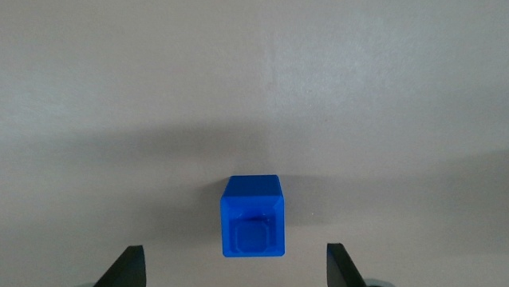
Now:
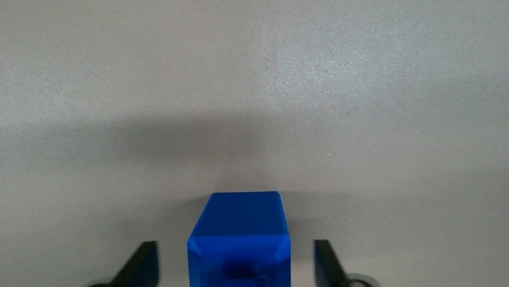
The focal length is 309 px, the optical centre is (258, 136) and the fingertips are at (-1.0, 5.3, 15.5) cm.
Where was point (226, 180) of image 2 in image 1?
[240, 166]
